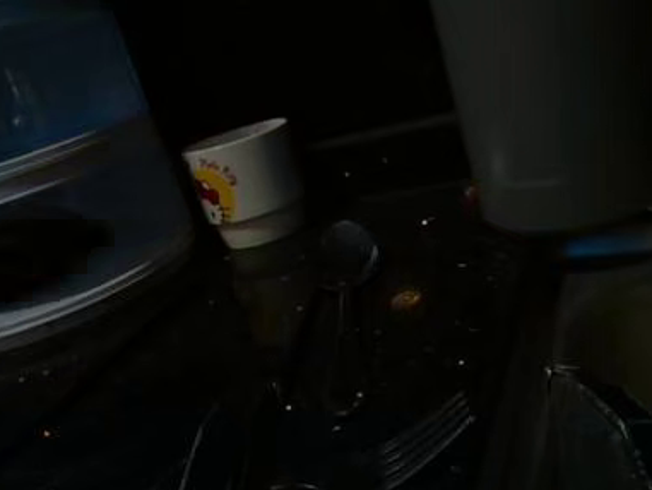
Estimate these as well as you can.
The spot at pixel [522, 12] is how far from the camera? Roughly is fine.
Around 342 millimeters.

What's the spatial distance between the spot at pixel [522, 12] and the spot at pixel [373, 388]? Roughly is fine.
Around 200 millimeters.

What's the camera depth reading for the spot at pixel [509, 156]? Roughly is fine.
Around 381 millimeters.

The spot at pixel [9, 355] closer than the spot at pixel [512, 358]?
Nope.

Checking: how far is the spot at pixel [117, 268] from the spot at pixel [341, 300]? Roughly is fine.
Around 201 millimeters.

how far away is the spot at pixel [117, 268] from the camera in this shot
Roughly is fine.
Around 498 millimeters.

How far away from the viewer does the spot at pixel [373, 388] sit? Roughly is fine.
Around 284 millimeters.

